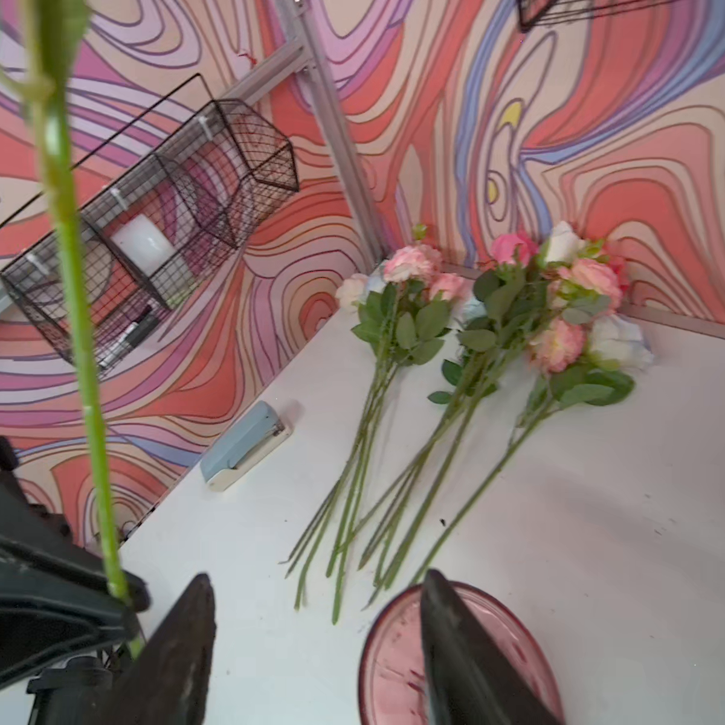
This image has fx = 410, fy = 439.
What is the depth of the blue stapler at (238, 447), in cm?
60.6
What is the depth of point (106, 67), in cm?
50.2
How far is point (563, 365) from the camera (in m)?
0.49
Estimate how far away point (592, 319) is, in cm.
48.6
